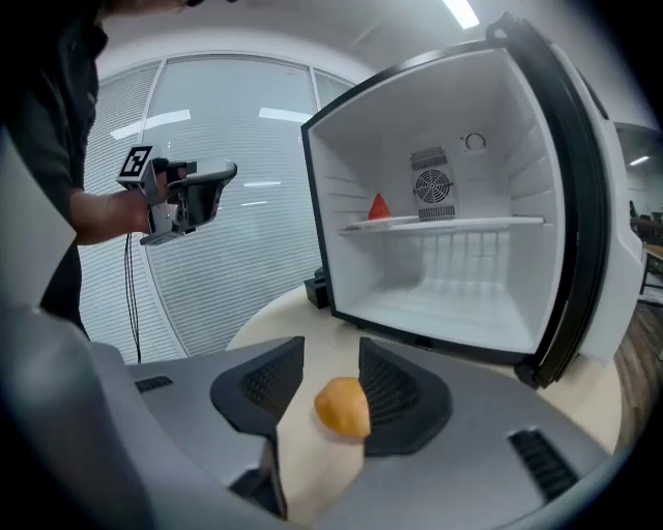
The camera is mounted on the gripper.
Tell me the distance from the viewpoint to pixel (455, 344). That's 19cm.
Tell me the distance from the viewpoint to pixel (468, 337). That's 18cm.
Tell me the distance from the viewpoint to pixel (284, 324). That's 42cm.
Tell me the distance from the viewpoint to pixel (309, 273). That's 95cm.
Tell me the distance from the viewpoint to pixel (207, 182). That's 19cm.
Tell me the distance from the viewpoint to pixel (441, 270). That's 36cm.
